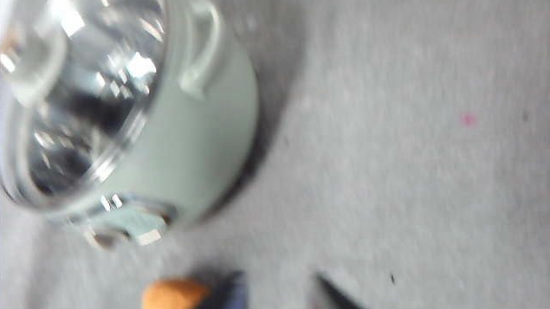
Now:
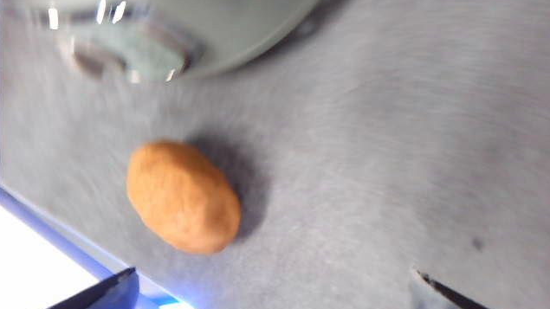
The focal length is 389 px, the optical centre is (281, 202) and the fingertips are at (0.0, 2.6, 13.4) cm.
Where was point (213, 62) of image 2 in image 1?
[186, 215]
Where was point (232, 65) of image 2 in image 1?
[200, 213]
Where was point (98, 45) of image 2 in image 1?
[108, 226]
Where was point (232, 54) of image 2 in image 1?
[195, 206]
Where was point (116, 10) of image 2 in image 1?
[114, 201]
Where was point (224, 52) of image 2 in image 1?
[190, 206]
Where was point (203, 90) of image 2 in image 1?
[189, 237]
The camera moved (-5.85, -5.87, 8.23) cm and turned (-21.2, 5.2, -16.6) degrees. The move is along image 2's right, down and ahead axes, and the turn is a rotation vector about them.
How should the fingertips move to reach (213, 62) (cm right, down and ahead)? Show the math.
Match in image 1: (186, 215)
Lens distortion: small
With the camera's turn undone = (186, 215) rotated by (21.2, -5.2, 16.6) degrees = (162, 29)
Shift in x = 162 - 213 = -51 px
Pixels from centre = 162 - 281 = -119 px
Depth = (focal length × move right - pixels from centre × move ahead) / shift = (389 × (-5.85) - (-119) × 8.23) / (-51) = (-2275.65 - (-979.37)) / (-51) = -1296.28 / (-51) = 25.4 cm
Right of the camera = (x - centre x) × depth / focal length = (213 - 281) × 25.4 / 389 = -4.4 cm
Down from the camera = (y - centre y) × depth / focal length = (62 - 202) × 25.4 / 389 = -9.1 cm
Offset = (right, down, depth) - fingertips = (-4.4, -9.1, 25.4) - (0.0, 2.6, 13.4) = (-4.4, -11.7, 12.0) cm
Would the fingertips close on that exact spot? no
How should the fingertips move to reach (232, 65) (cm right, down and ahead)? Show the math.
Match in image 1: (200, 213)
Lens distortion: small
With the camera's turn undone = (200, 213) rotated by (21.2, -5.2, 16.6) degrees = (178, 32)
Shift in x = 178 - 232 = -54 px
Pixels from centre = 178 - 281 = -103 px
Depth = (focal length × move right - pixels from centre × move ahead) / shift = (389 × (-5.85) - (-103) × 8.23) / (-54) = (-2275.65 - (-847.69)) / (-54) = -1427.96 / (-54) = 26.4 cm
Right of the camera = (x - centre x) × depth / focal length = (232 - 281) × 26.4 / 389 = -3.3 cm
Down from the camera = (y - centre y) × depth / focal length = (65 - 202) × 26.4 / 389 = -9.3 cm
Offset = (right, down, depth) - fingertips = (-3.3, -9.3, 26.4) - (0.0, 2.6, 13.4) = (-3.3, -11.9, 13.0) cm
Would the fingertips close on that exact spot? no
